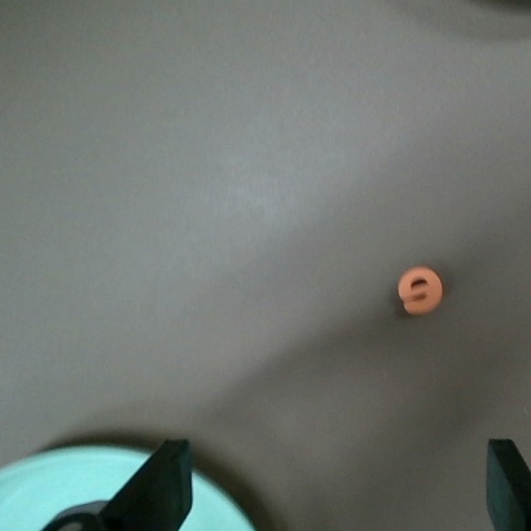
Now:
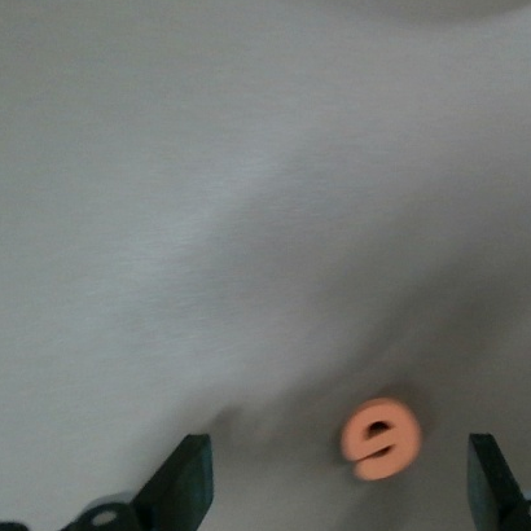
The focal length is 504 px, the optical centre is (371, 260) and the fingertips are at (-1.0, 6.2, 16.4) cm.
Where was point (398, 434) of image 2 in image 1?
[429, 288]
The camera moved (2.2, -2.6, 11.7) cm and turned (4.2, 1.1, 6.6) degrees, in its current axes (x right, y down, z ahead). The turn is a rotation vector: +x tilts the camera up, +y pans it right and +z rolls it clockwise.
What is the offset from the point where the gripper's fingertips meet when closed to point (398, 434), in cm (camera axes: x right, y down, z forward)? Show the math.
Match in image 1: (429, 288)
Lens distortion: small
Corrected for the turn = (429, 288) rotated by (-4.2, -1.1, -6.6) degrees = (425, 319)
Parallax in y = 319 - 434 = -115 px
Pixels from centre = 319 - 260 = 59 px
Depth = (focal length * move down - pixels from centre * move ahead) / parallax = (504 * (-2.6) - 59 * 11.7) / (-115) = (-1310.4 - 690.3) / (-115) = -2000.7 / (-115) = 17.4 cm
Right of the camera = (x - centre x) * depth / focal length = (398 - 371) * 17.4 / 504 = 0.9 cm
Down from the camera = (y - centre y) * depth / focal length = (434 - 260) * 17.4 / 504 = 6.0 cm
From the fingertips = (right, down, depth) - fingertips = (0.9, 6.0, 17.4) - (-1.0, 6.2, 16.4) = (1.9, -0.2, 1.0) cm
If I closed now, would that point be between the fingertips? maybe
